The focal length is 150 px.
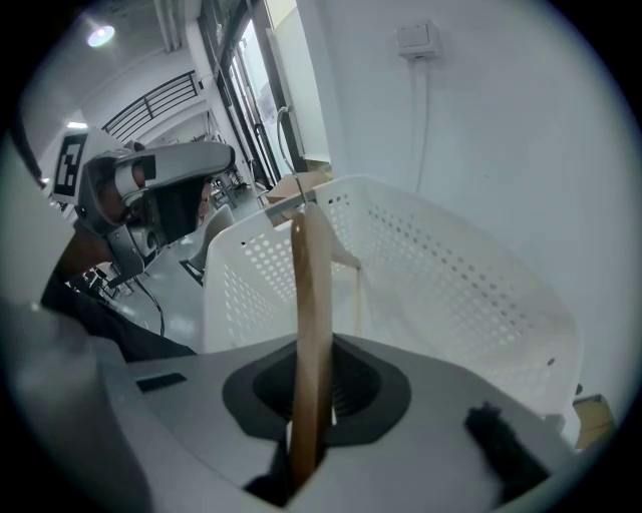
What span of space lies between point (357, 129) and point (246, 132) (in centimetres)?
271.2

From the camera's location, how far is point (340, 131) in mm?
449

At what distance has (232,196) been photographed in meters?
2.925

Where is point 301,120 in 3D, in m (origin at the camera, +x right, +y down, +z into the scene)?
(-0.170, -1.179, 1.045)

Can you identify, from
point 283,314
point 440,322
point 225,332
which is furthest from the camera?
point 283,314

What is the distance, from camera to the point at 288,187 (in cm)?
70.8

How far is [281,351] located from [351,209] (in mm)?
241

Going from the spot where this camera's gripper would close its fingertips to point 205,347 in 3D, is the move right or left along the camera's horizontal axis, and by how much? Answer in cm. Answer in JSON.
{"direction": "left", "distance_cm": 7.8}

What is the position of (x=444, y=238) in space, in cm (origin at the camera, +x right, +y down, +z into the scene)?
(14.5, -2.1, 14.8)

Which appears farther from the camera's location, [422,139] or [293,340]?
[422,139]

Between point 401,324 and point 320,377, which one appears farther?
point 401,324

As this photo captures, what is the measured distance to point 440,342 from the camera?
20.3 centimetres

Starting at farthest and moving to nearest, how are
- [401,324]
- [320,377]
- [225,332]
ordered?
1. [401,324]
2. [225,332]
3. [320,377]

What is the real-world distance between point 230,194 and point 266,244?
3549 mm

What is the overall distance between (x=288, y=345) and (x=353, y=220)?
23.8cm

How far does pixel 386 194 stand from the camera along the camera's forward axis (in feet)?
0.642

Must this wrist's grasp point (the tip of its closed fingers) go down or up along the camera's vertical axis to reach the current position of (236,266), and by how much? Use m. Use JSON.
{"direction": "up", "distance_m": 0.039}

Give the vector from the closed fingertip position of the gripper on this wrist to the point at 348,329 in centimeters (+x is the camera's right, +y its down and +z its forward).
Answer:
(6.0, 8.8, 16.8)

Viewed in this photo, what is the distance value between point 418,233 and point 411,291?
0.362 feet

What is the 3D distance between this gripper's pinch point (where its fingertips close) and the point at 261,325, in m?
0.126

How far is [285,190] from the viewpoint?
2.310 feet

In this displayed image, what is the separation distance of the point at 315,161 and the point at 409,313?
1501mm

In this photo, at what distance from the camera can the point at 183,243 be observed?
219.0 centimetres

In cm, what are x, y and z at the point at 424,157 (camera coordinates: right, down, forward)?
(26.6, -25.4, 30.2)

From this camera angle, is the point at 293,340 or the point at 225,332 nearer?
the point at 293,340

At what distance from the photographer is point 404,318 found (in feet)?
0.851

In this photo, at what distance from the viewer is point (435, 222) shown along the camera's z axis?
0.150 meters
